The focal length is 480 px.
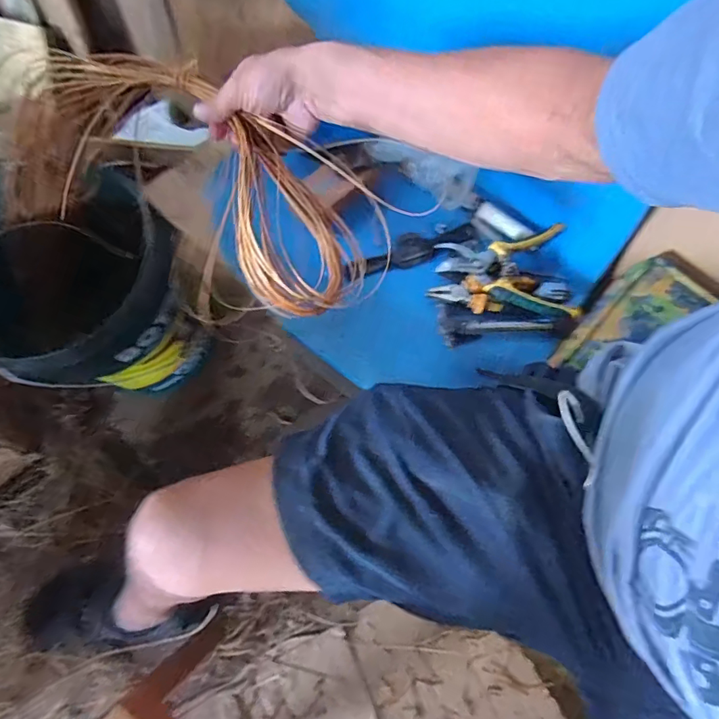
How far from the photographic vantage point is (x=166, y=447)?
2.871ft

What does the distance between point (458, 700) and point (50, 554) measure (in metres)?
0.696

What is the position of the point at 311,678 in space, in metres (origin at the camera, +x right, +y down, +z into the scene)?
(-0.074, 0.491, 0.746)

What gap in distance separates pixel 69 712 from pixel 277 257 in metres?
0.778

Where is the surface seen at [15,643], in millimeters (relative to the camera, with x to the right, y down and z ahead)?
(-528, 435, 741)

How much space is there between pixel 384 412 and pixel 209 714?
0.627 metres

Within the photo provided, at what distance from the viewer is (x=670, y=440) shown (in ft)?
1.005

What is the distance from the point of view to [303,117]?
1.490 ft

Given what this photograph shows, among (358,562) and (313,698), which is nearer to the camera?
(358,562)

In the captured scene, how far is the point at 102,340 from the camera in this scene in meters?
0.652

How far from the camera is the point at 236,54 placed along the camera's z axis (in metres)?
0.967

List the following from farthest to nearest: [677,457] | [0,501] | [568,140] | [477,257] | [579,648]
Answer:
1. [0,501]
2. [477,257]
3. [579,648]
4. [568,140]
5. [677,457]

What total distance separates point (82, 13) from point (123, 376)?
88.8cm

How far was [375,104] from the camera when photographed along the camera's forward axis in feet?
1.352

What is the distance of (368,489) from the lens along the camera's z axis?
0.388 meters

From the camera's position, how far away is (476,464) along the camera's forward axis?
0.383 meters

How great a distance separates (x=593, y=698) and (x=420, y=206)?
595 millimetres

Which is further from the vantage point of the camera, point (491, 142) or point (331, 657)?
point (331, 657)

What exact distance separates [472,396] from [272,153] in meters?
0.312

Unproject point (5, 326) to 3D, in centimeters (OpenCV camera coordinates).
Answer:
(-51.9, -4.9, 70.3)

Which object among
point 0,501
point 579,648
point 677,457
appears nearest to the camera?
point 677,457

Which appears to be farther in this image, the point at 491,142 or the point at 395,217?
the point at 395,217

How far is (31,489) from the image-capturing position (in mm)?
833
